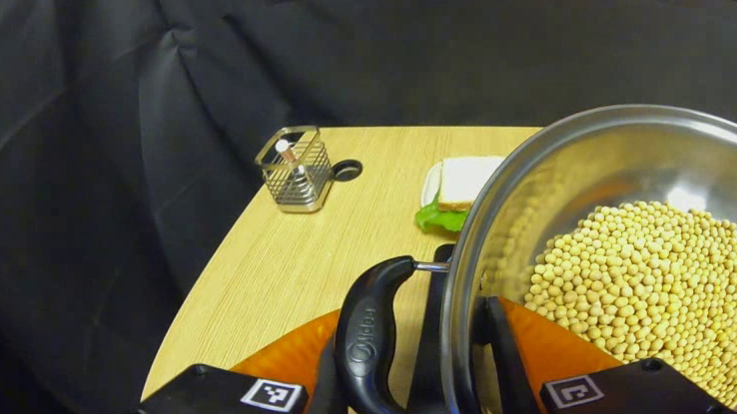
Of the two, the surface at (x=295, y=172) and the surface at (x=282, y=55), the farther is the surface at (x=282, y=55).
From the surface at (x=646, y=159) to the surface at (x=664, y=85) it is 18.0 inches.
The surface at (x=635, y=44) sits 12.4 inches from the camera.
The range from the camera to the surface at (x=232, y=46) is 21.2 inches.
The camera sees the surface at (x=646, y=159) at a depth of 5.8 inches.
